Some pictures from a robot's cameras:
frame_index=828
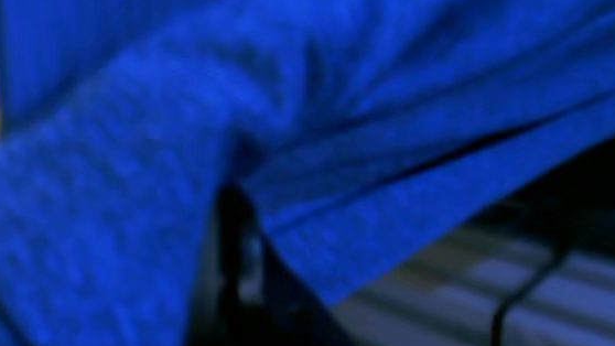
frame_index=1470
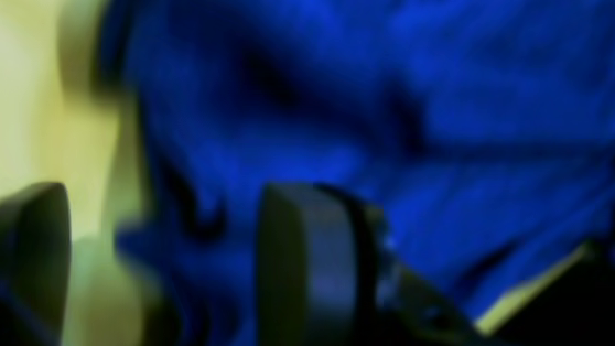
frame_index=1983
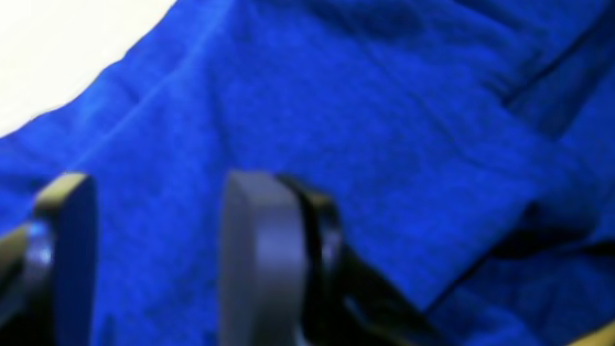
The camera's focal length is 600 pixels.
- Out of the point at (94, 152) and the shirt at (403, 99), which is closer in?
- It looks like the point at (94, 152) is nearer.
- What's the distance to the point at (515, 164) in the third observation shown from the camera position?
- Its depth is about 20.1 cm.
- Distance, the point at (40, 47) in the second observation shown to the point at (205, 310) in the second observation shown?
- About 7.1 cm, straight-line.
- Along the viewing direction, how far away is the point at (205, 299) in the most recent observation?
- About 16.5 cm.
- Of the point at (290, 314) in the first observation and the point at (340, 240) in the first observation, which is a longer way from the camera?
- The point at (340, 240) in the first observation is farther.
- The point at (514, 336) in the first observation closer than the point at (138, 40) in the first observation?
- No
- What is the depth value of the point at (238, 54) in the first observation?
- It's 11.4 cm away.
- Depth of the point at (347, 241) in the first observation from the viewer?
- It's roughly 14.1 cm from the lens.
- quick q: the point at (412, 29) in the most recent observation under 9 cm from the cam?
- No
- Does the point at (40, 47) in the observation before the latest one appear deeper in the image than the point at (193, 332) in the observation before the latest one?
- No
